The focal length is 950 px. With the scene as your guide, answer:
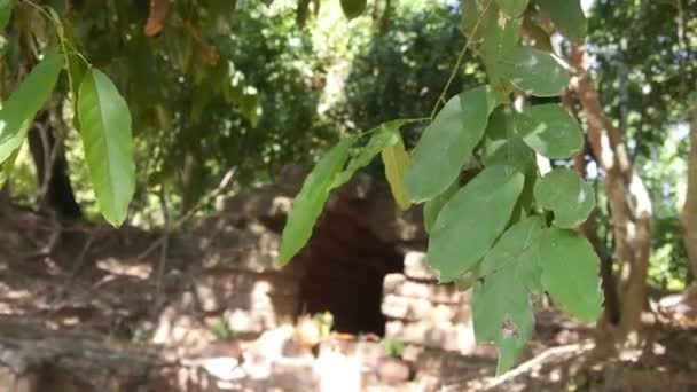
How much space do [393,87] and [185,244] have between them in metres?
2.47

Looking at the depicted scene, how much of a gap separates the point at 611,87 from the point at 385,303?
261 cm

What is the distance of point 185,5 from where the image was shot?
2.47m

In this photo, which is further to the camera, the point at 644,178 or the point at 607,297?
the point at 644,178

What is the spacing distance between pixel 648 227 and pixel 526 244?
4461 mm

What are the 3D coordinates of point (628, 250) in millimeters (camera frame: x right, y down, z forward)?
(1553, 302, 5289)

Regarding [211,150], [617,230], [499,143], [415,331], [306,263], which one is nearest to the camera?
[499,143]

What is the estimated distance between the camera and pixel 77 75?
3.72ft

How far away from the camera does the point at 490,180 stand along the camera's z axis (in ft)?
3.26

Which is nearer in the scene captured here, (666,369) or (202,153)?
(666,369)

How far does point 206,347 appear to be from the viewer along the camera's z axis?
7398mm

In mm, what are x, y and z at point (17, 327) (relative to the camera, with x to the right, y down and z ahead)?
(-2467, 979, 7121)

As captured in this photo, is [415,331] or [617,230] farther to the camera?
[415,331]

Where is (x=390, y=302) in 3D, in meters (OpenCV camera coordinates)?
(0.32, 0.81, 7.26)

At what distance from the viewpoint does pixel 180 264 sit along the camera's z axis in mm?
8625

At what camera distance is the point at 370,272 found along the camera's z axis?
931 cm

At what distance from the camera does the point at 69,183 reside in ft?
30.9

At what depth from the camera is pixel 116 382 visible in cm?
594

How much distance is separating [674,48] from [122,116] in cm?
683

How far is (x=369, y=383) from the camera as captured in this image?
263 inches

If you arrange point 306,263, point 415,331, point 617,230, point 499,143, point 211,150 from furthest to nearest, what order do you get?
point 211,150, point 306,263, point 415,331, point 617,230, point 499,143

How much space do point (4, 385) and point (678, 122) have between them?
5795mm

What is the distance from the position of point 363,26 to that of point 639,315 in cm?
496
